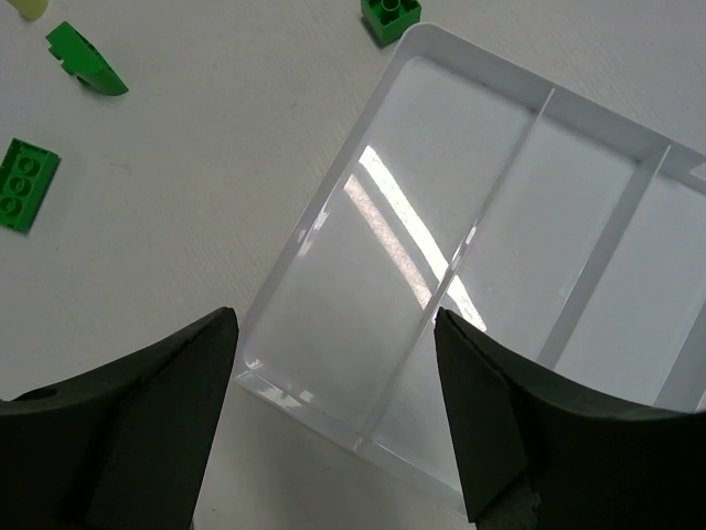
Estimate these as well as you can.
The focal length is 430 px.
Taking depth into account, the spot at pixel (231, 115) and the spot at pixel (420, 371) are 232 millimetres apart.
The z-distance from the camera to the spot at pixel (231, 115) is 322 millimetres.
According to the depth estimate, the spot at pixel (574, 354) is 289 millimetres from the camera.
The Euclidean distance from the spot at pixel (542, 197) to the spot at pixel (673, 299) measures 111 millimetres.
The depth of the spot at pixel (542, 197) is 300 millimetres.
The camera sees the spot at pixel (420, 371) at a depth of 295 millimetres.
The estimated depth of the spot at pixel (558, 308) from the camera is 293 millimetres.
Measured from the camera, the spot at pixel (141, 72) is 330 millimetres away.
